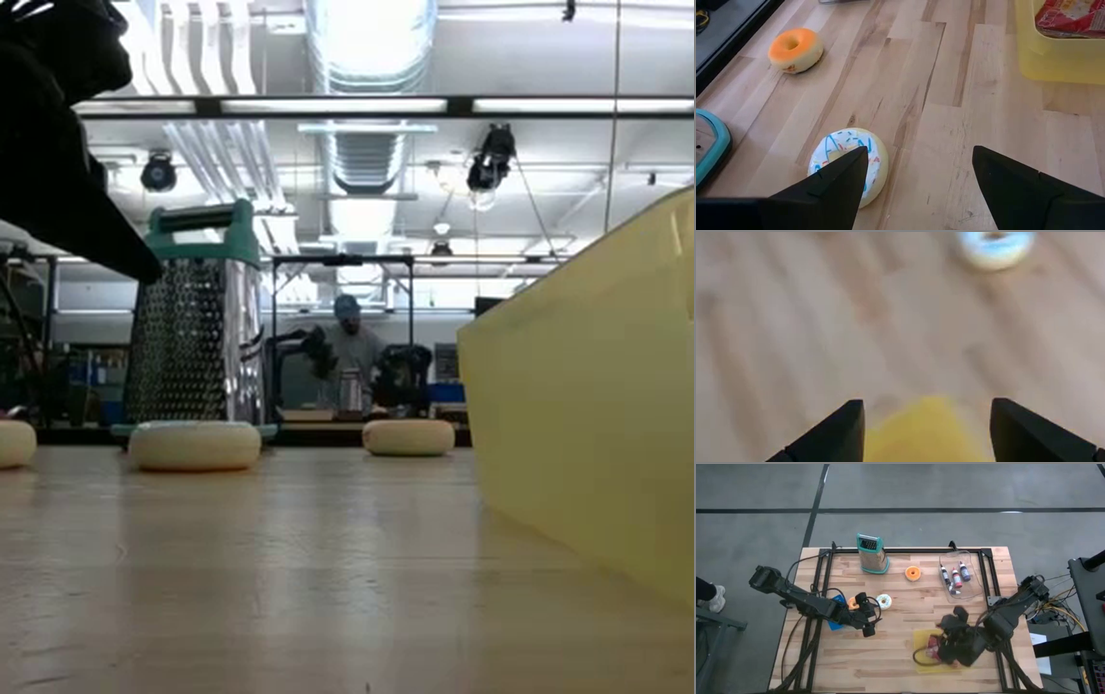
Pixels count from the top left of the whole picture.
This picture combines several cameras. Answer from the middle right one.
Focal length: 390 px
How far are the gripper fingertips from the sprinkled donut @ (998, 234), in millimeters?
395 mm

